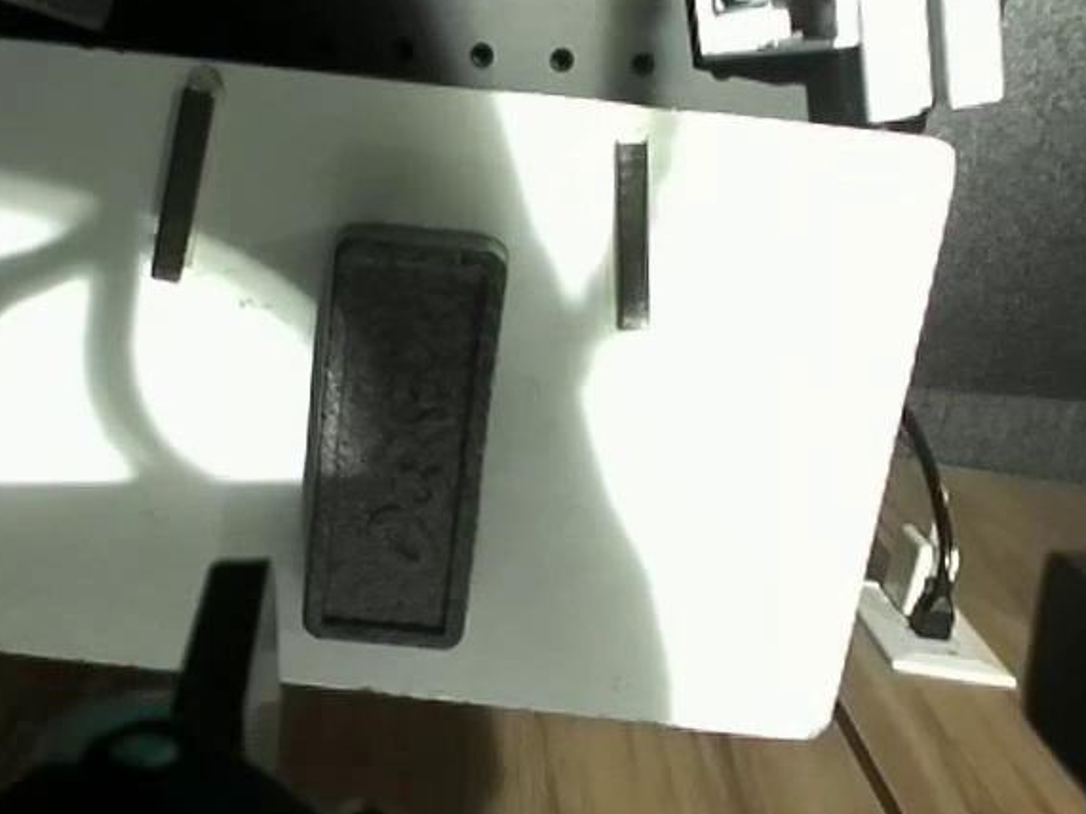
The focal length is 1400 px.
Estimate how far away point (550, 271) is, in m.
0.428
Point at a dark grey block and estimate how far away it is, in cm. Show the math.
Location: (404, 442)
Edge pixels: (371, 643), (420, 226)
Span in the image = √((420 − 371)² + (643 − 226)²) = 420 px
Actual span ≈ 13.3 cm
Depth = focal length × actual span ÷ span in the image = 1400 × 13.3 ÷ 420 = 44.3 cm
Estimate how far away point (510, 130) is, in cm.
41.9
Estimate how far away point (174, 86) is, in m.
0.425
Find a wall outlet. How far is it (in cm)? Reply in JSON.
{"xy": [938, 658], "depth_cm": 96.3}
